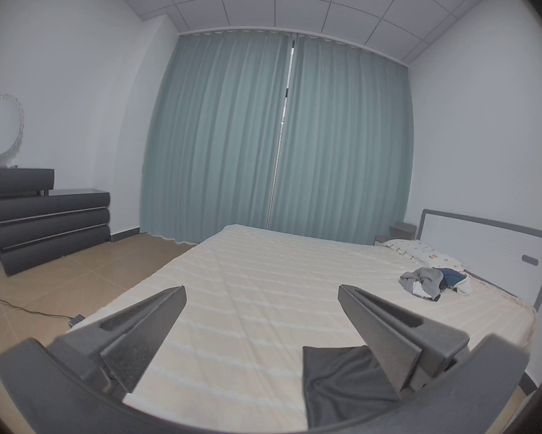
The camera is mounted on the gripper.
### how far away is the spot at (307,331) from the camera in this shot
About 0.41 meters.

### how far away is the spot at (156,263) from the camera in this shot
About 1.27 meters.

### how far away is the spot at (251,162) from the camera in this shot
About 1.68 meters.

### how far away is the spot at (195,198) from the camera in this shot
About 1.75 meters.

### how far away is the spot at (243,61) from the camera in this shot
About 1.49 meters.

### how far away is the spot at (373,254) from the camera in this shot
About 1.21 meters.

### How far back from the lens is the spot at (331,89)?
About 1.55 meters.

### Estimate how far the spot at (195,198) lies from the spot at (307,331) in the physical scene.
About 1.72 meters.

